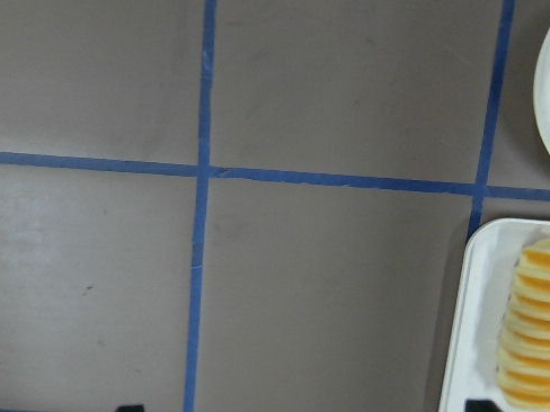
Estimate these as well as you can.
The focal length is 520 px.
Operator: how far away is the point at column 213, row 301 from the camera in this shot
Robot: The camera is 0.460m from the point at column 213, row 301.
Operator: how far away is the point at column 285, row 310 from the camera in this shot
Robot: The camera is 0.464m from the point at column 285, row 310.
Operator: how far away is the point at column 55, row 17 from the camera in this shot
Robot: The camera is 0.413m from the point at column 55, row 17.
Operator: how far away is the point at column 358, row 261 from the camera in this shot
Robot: The camera is 0.459m from the point at column 358, row 261.
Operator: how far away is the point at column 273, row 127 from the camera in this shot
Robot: The camera is 0.435m from the point at column 273, row 127.
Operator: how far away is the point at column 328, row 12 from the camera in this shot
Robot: The camera is 0.421m from the point at column 328, row 12.
